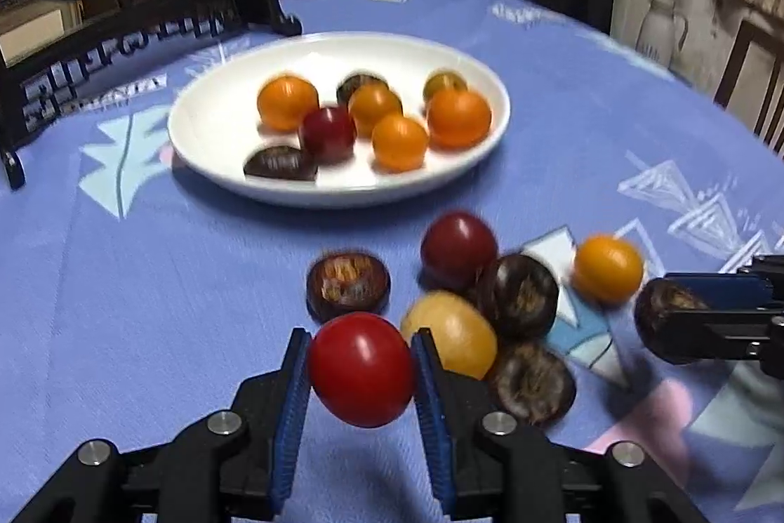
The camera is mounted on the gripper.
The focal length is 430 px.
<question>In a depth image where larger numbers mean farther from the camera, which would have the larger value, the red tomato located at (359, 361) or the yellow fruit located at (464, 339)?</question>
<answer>the yellow fruit</answer>
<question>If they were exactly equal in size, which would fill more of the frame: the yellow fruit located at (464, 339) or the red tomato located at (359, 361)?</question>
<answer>the red tomato</answer>
